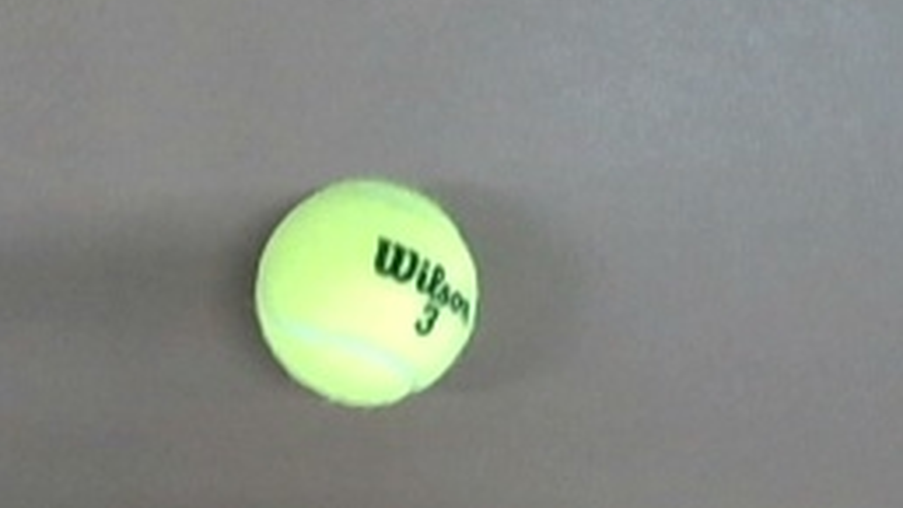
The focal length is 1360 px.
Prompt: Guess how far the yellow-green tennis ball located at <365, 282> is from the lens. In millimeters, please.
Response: 390 millimeters

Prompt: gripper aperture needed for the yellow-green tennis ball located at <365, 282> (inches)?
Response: 2.5 inches

